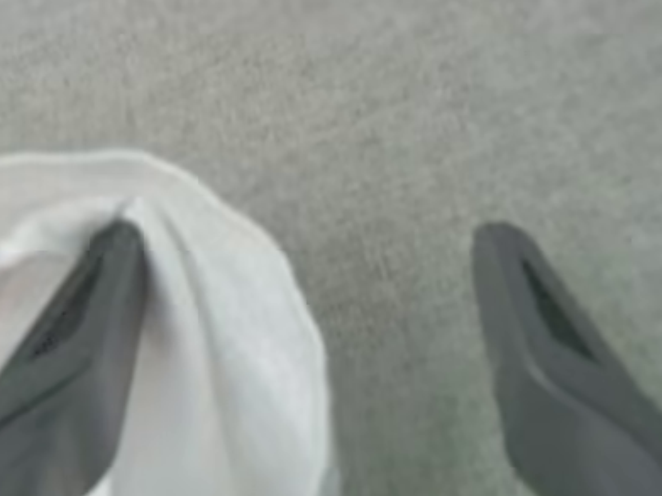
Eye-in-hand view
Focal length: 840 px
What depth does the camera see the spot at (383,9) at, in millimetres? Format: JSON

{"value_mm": 154}

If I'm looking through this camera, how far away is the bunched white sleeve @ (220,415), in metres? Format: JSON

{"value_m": 0.109}

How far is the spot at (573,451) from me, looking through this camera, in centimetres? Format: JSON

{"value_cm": 8.0}

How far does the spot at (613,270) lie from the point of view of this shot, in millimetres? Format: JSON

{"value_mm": 124}

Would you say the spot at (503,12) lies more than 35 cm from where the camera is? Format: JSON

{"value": false}

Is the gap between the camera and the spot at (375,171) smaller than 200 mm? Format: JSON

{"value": true}

